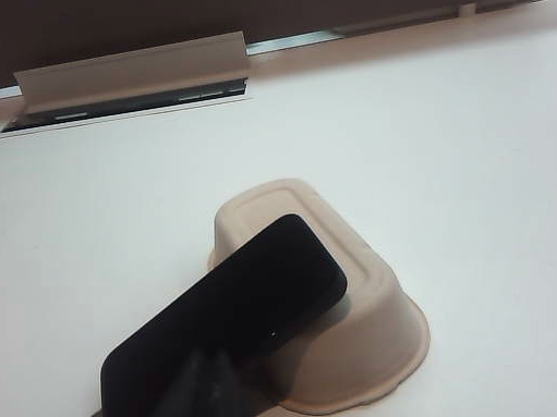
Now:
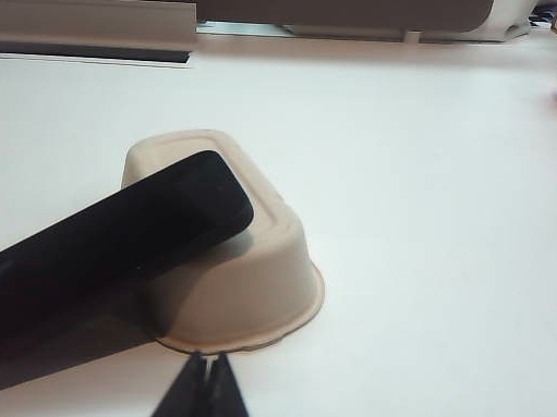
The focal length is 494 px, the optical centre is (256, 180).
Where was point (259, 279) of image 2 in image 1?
[365, 337]
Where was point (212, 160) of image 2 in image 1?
[296, 227]
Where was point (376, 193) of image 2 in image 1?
[461, 206]
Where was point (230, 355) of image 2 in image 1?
[351, 412]
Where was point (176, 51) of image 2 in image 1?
[232, 81]
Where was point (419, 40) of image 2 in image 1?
[475, 11]
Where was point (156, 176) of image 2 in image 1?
[248, 250]
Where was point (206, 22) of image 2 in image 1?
[255, 43]
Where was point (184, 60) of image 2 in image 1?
[242, 91]
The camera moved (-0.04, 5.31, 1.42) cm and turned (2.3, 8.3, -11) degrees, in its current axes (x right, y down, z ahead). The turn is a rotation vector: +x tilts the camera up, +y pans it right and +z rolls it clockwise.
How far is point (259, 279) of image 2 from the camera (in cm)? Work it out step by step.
Same point in image 1: (365, 337)
Lens distortion: small
Corrected for the turn = (365, 337) rotated by (-2.3, -8.3, 11) degrees = (260, 367)
Shift in y = 367 − 279 = 88 px
Pixels from centre = 367 − 180 = 187 px
Depth = (focal length × move down − pixels from centre × move ahead) / shift = (494 × 5.31 − 187 × 1.42) / 88 = (2623.14 − 265.54) / 88 = 2357.6 / 88 = 26.8 cm
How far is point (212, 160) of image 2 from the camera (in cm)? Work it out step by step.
Same point in image 1: (296, 227)
Lens distortion: small
Corrected for the turn = (296, 227) rotated by (-2.3, -8.3, 11) degrees = (213, 247)
Shift in y = 247 − 160 = 87 px
Pixels from centre = 247 − 180 = 67 px
Depth = (focal length × move down − pixels from centre × move ahead) / shift = (494 × 5.31 − 67 × 1.42) / 87 = (2623.14 − 95.14) / 87 = 2528 / 87 = 29.1 cm
